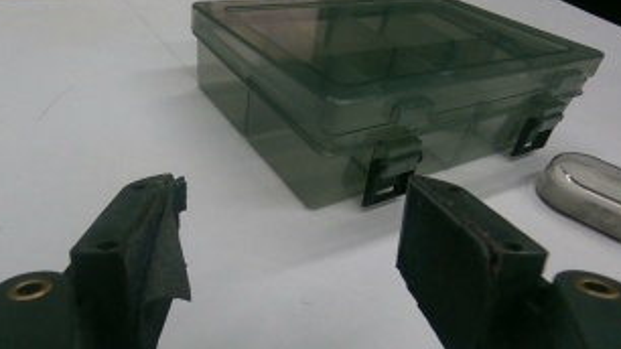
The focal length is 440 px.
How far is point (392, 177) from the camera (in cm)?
20.2
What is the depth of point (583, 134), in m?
0.300
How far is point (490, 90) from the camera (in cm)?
21.0
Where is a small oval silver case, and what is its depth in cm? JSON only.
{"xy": [589, 189], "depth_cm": 21.8}
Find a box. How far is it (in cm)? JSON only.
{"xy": [376, 88], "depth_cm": 17.8}
